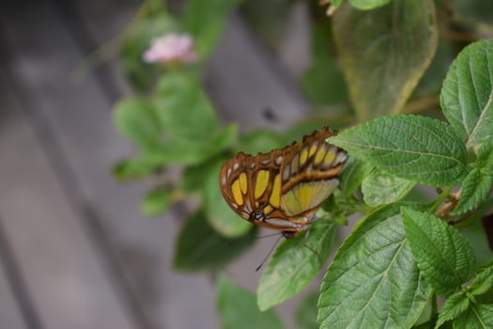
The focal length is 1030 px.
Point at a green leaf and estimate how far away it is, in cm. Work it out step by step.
Pixel: (408, 148)
Endpoints: (331, 137), (467, 160)
Size in the image = sqrt((467 - 331)^2 + (160 - 137)^2) = 138 px
Physical size: about 4.7 cm
Distance = focal length * physical size / size in the image = 1030 * 4.7 / 138 = 35.1 cm
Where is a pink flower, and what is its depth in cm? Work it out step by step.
Pixel: (171, 50)
Endpoints: (144, 53), (192, 47)
Size in the image = sqrt((192 - 144)^2 + (53 - 47)^2) = 48 px
Physical size: about 2.7 cm
Distance = focal length * physical size / size in the image = 1030 * 2.7 / 48 = 57.9 cm
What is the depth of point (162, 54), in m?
0.55
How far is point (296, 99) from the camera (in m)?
0.78
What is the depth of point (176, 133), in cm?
53.0
